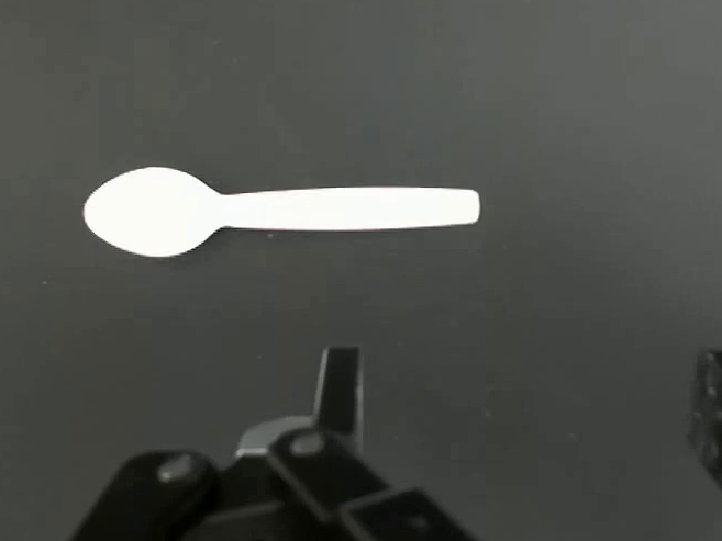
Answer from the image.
Along the viewing direction, how far away is the spot at [469, 466]?
(A) 56.7 cm (B) 26.8 cm
B
How far from the camera would you say the spot at [518, 234] is?
(A) 24.8 cm (B) 53.5 cm (C) 16.9 cm (D) 36.4 cm
A
Distance of the spot at [469, 466] relative to the black table at [557, 63]?
(A) 20.3 cm (B) 13.2 cm
B
Would you say the black table at [557, 63] is behind the white spoon at [335, 211], depth-wise, from the camera's view?
(A) No (B) Yes
A
